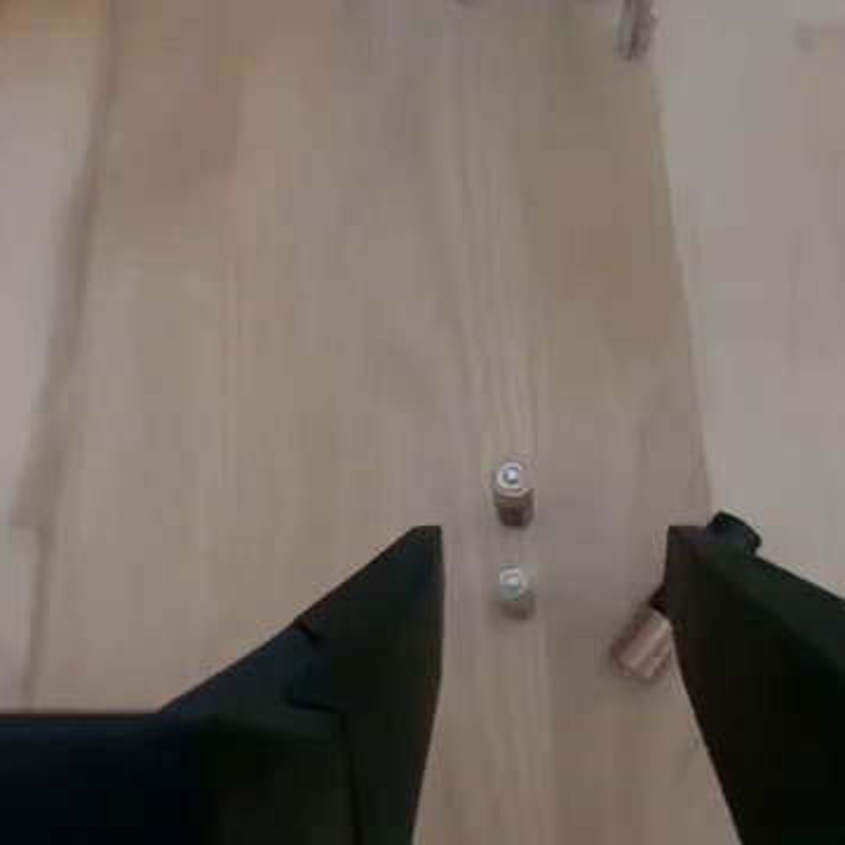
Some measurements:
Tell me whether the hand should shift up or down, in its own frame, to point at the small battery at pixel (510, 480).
The gripper should go down.
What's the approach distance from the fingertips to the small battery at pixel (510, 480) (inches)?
3.7 in or so.
